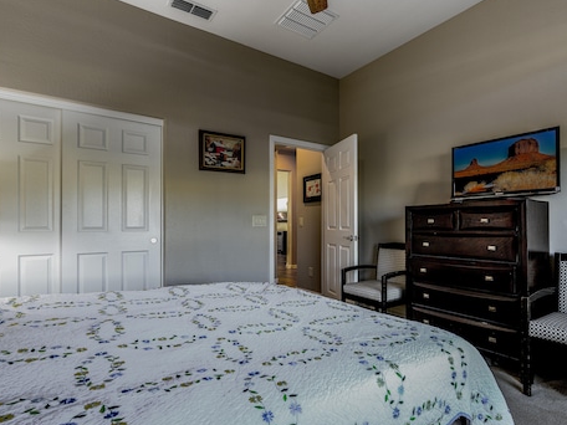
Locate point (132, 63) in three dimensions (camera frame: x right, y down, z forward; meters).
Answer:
(-1.41, -1.40, 3.18)

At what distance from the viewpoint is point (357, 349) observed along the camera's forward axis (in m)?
1.08

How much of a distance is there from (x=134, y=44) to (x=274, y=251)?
2.55 m

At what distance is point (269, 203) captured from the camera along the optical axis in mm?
3893

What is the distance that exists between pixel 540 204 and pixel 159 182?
327cm

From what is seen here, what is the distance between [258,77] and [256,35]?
0.44 meters

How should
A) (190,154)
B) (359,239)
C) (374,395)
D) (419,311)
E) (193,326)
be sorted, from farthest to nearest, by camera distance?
(359,239) → (190,154) → (419,311) → (193,326) → (374,395)

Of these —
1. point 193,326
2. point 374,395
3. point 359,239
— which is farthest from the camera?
point 359,239

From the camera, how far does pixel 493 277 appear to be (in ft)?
7.39

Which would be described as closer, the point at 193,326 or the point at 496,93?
the point at 193,326

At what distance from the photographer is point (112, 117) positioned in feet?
10.1

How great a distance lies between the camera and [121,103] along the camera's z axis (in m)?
3.11

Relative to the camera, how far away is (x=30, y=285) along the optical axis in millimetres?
2712

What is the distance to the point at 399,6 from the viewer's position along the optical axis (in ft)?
9.93

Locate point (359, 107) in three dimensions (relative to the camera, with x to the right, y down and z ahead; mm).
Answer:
(1019, -1378, 4248)

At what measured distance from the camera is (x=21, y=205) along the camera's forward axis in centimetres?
271

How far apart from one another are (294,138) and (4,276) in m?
3.09

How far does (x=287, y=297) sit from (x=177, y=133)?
2.27m

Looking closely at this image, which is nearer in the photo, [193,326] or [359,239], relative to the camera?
[193,326]

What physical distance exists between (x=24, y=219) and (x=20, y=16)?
1.61m

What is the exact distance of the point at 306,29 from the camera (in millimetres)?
3419

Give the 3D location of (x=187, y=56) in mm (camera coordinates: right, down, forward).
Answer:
(-984, -1611, 3455)

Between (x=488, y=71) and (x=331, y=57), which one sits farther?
(x=331, y=57)
